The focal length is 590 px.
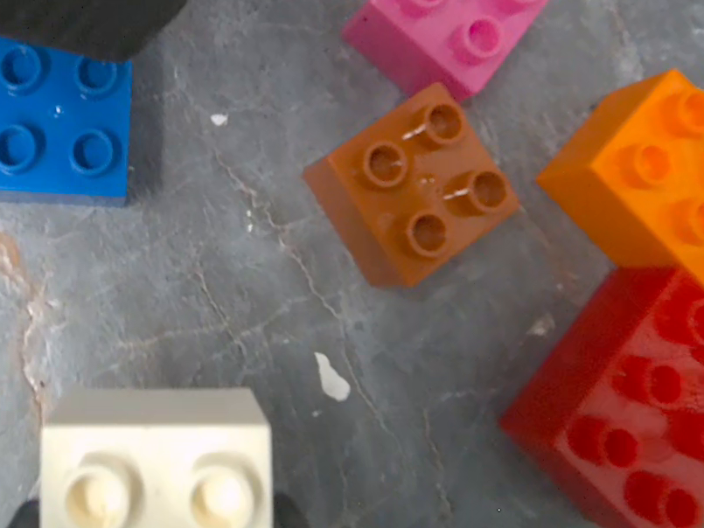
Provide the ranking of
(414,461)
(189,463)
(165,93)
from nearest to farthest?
(189,463), (165,93), (414,461)

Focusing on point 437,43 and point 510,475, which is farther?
point 510,475

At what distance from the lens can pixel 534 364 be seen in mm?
170

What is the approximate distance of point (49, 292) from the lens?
0.412ft

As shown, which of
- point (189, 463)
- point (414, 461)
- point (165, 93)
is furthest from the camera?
point (414, 461)

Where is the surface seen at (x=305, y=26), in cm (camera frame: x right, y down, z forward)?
(-1.2, -5.7, 15.1)

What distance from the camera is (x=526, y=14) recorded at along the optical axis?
151 millimetres

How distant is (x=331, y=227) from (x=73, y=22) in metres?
0.092

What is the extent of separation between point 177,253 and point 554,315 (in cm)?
9.5

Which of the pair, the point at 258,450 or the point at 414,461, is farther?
the point at 414,461

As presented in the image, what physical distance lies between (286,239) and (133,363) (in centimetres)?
4.6

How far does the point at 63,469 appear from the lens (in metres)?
0.075

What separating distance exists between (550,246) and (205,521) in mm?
120

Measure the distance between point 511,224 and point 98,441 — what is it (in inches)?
4.78

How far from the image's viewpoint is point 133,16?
7.2 cm

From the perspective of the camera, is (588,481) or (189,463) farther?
(588,481)

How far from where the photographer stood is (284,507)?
94 millimetres

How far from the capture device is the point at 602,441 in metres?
0.148

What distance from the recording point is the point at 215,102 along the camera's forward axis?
0.142 m

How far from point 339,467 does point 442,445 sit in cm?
2.6

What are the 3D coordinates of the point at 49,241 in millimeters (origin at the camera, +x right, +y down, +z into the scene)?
(-70, -4, 126)

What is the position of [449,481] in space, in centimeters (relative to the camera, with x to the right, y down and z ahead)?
(1.9, 4.7, 16.0)

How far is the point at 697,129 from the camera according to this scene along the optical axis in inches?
6.30
